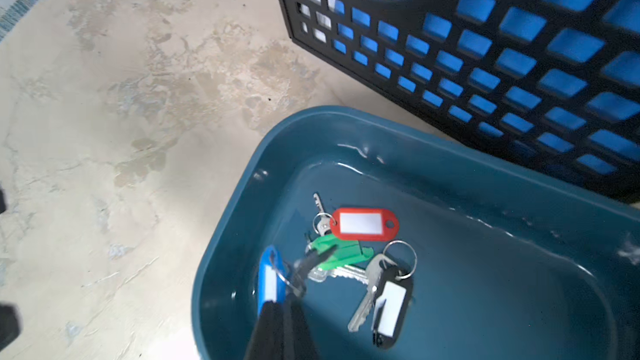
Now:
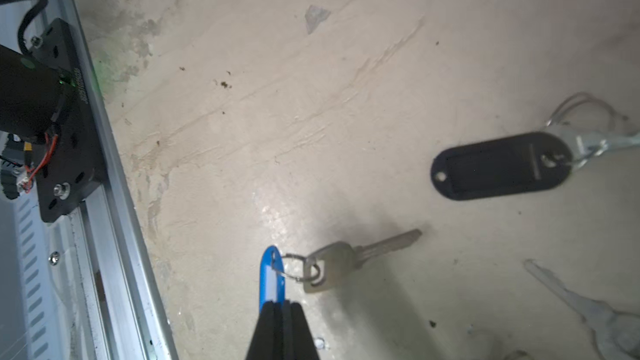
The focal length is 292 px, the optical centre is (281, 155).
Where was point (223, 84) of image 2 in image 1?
out of view
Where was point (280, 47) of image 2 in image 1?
[50, 359]
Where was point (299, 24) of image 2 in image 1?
[63, 338]
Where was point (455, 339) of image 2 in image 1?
out of view
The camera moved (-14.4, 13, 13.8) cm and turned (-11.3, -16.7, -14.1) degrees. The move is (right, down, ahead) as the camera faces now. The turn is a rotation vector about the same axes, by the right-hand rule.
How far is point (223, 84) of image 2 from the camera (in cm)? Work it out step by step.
In image 1: out of view, so can't triangulate
Depth ≈ 20.4 cm
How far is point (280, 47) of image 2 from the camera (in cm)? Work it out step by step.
In image 1: (50, 359)
Lens distortion: small, but non-square pixels can throw off triangulation
Depth ≈ 18.9 cm
